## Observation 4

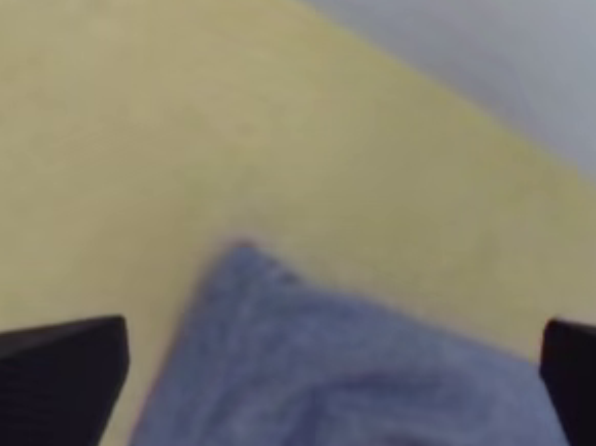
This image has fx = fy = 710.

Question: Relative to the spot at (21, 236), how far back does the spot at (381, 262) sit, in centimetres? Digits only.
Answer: 5.4

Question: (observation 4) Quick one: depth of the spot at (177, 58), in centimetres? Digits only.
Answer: 27.4

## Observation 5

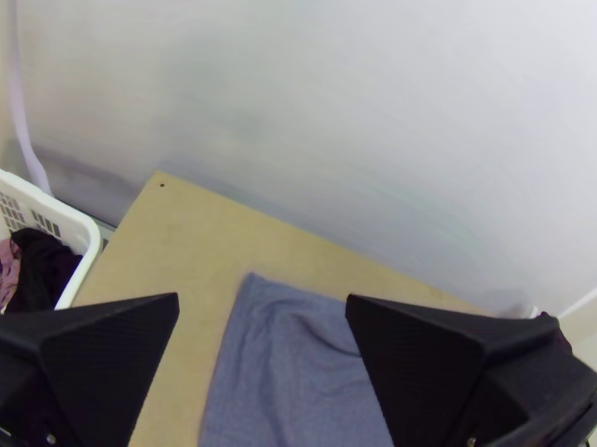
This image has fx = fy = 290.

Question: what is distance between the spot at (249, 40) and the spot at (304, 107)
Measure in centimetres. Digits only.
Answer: 12.7

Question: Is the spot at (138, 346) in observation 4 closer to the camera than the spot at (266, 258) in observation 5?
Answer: yes

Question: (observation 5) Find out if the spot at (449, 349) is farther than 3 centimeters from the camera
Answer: yes

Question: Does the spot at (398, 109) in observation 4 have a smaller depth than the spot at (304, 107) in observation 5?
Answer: yes

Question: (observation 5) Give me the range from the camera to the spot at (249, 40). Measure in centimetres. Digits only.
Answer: 32.0

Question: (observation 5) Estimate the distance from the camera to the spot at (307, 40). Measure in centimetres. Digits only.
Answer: 31.6

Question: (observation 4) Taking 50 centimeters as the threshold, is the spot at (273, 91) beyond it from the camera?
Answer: no

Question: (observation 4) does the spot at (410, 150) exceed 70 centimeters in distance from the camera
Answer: no

